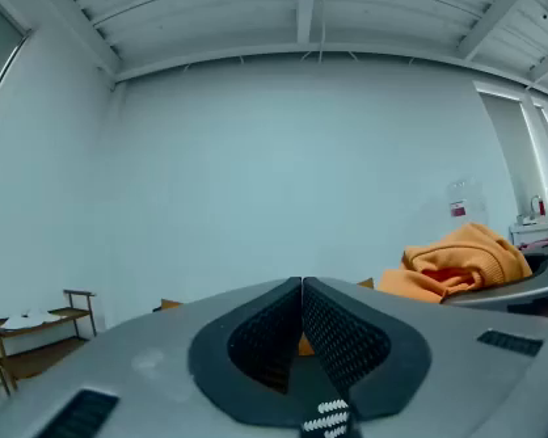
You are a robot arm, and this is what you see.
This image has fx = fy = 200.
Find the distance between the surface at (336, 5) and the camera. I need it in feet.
Somewhere near 3.0 ft.
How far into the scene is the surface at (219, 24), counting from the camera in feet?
I'd say 3.6 ft.
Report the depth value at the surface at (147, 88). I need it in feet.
Maybe 4.7 ft.
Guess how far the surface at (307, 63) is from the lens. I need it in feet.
About 4.5 ft.
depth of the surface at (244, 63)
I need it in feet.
The surface at (244, 63) sits about 4.6 ft away.
